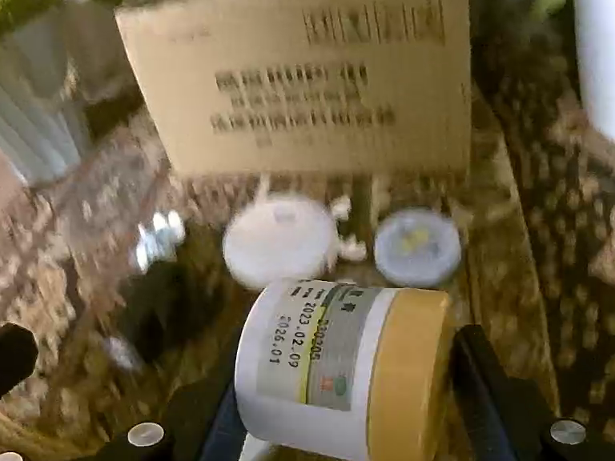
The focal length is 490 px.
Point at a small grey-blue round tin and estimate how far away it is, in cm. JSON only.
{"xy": [417, 250], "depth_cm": 27.9}
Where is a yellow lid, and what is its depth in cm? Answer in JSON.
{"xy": [409, 382], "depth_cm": 8.5}
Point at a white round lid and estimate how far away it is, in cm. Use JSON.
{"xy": [279, 240], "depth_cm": 28.3}
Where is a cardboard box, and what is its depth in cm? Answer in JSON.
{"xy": [307, 62], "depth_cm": 29.6}
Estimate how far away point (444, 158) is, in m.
0.335
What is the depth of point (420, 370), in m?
0.086
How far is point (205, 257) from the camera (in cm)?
32.2
